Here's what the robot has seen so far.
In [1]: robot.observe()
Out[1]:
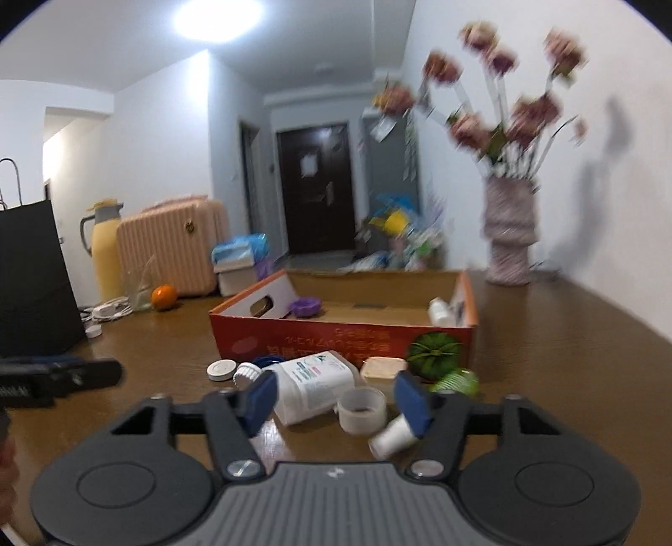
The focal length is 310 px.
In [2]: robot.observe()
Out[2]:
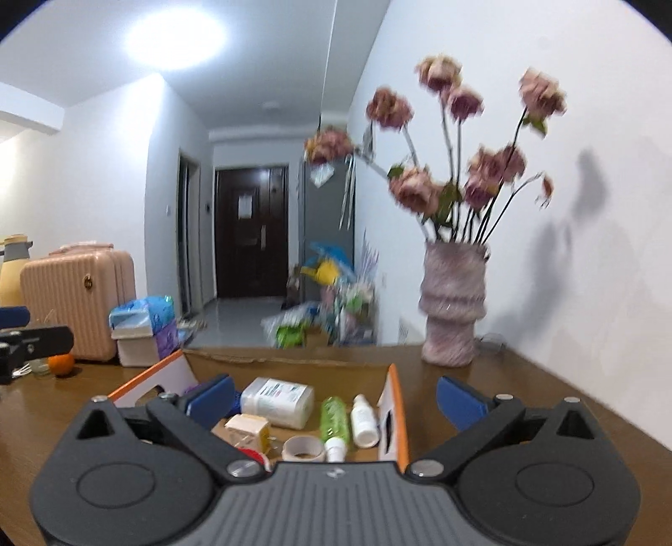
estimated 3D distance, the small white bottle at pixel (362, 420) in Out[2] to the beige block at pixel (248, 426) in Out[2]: 133 millimetres
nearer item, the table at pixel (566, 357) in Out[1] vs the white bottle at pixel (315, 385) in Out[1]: the white bottle
